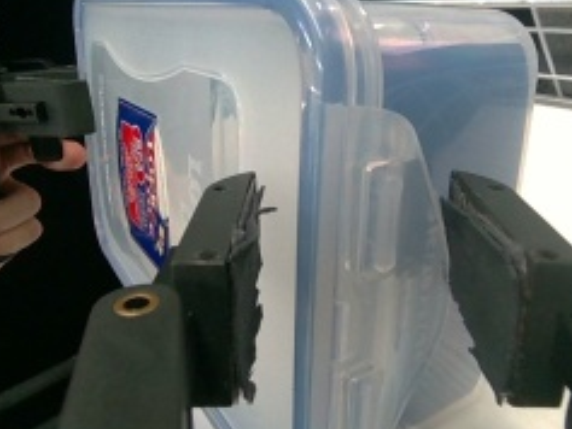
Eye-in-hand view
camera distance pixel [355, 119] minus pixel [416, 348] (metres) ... -0.035
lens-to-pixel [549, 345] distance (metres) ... 0.072
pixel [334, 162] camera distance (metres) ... 0.093
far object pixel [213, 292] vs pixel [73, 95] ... pixel [73, 95]
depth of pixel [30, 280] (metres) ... 1.225
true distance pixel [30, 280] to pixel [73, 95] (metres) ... 1.136
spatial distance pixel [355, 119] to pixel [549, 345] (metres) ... 0.047
